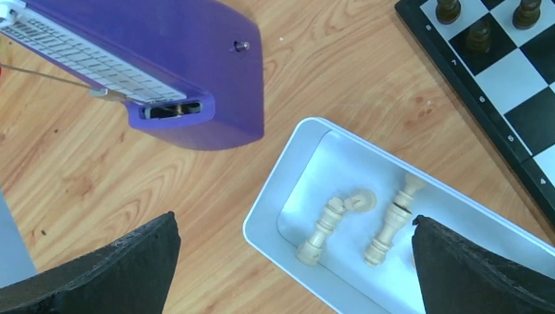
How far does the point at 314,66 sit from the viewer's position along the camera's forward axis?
33.8 centimetres

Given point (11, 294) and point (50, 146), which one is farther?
point (50, 146)

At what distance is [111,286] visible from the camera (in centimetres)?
9.6

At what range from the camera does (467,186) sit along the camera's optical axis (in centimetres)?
28.1

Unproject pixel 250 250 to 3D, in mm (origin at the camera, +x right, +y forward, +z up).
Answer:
(-22, 346, -79)

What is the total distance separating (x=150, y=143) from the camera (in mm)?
401

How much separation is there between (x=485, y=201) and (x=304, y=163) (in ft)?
0.439

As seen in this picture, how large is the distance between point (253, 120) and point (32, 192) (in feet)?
0.943

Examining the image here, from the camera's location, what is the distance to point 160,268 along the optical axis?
5.05 inches

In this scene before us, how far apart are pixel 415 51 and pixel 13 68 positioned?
1.442 feet

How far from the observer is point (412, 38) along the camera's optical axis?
1.007 ft

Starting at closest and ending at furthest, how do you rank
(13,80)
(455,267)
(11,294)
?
(11,294) → (455,267) → (13,80)

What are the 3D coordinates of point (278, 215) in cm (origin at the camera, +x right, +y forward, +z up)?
(0.2, 33.6, -4.8)

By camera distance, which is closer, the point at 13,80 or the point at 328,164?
the point at 328,164

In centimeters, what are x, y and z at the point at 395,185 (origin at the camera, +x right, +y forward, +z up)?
(8.8, 29.9, -2.1)

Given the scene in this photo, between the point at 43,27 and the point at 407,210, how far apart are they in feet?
0.794

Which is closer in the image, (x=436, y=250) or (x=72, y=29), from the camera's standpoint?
(x=436, y=250)

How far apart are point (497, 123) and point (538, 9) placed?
71 mm

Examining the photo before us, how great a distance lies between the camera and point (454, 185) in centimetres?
28.4

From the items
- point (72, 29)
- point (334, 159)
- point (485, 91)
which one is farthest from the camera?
point (334, 159)

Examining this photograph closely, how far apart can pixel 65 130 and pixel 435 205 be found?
38.1 cm

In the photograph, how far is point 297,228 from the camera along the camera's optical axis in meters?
0.329

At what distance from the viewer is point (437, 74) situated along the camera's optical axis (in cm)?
29.7
